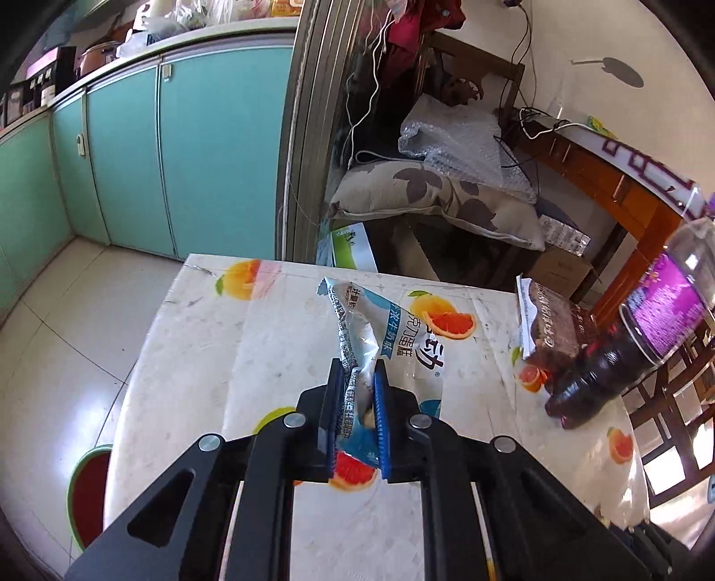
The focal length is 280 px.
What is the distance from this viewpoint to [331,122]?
0.292m

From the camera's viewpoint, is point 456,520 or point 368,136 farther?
point 368,136

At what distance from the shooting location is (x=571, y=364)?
0.608 ft

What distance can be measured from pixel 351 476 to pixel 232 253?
76.3 centimetres

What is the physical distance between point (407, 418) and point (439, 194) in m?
0.515

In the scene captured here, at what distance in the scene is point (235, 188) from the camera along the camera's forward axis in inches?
23.95

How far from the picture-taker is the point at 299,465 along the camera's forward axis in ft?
0.212

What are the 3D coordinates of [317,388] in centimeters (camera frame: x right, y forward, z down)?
(-1.5, 9.8, 3.3)

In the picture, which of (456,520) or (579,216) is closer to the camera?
(456,520)

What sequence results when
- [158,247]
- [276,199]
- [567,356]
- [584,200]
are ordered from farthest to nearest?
1. [584,200]
2. [158,247]
3. [276,199]
4. [567,356]

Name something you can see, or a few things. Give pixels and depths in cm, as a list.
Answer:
- brown wrapper (552, 326): 23.1 cm
- crumpled silver-and-blue wrapper (380, 331): 13.1 cm

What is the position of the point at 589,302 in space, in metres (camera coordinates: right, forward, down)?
(1.410, 1.235, 0.012)

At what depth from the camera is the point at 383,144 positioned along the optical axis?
578mm

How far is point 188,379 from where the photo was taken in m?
0.158

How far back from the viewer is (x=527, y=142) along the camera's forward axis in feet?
2.021

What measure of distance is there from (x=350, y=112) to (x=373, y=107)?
0.190 ft

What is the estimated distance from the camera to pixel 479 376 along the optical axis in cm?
21.4

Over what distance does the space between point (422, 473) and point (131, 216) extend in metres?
1.089
